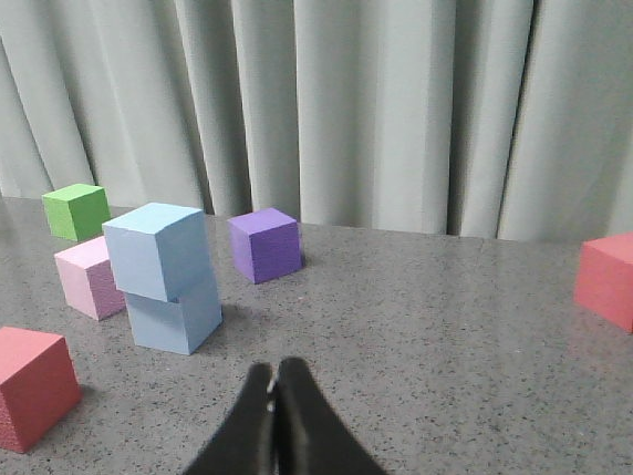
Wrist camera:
Q: Can you tell how far the light purple cube seen at (x=265, y=240) is from the camera?
A: 58.2cm
Q: What's the 3D distance the blue block seen at (x=157, y=243) to the light purple cube seen at (x=265, y=240)?
A: 17.6cm
Q: Hey, how wide's the light purple cube seen at (x=265, y=240)?
A: 7.5cm
